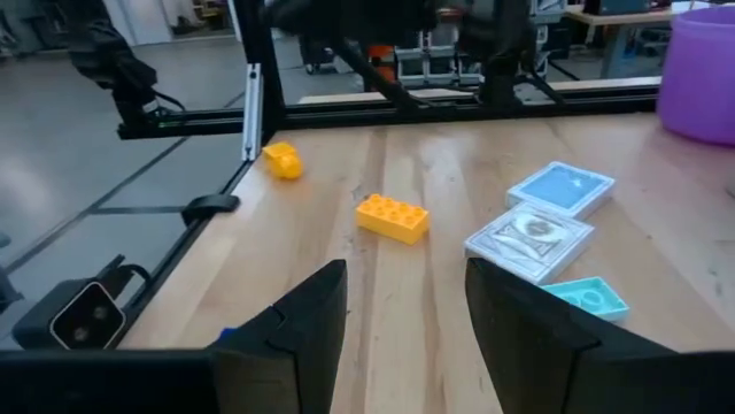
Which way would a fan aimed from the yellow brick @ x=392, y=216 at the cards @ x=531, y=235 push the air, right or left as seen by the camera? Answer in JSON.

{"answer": "right"}

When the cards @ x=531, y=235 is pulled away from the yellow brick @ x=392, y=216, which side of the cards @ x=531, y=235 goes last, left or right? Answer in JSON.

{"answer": "left"}

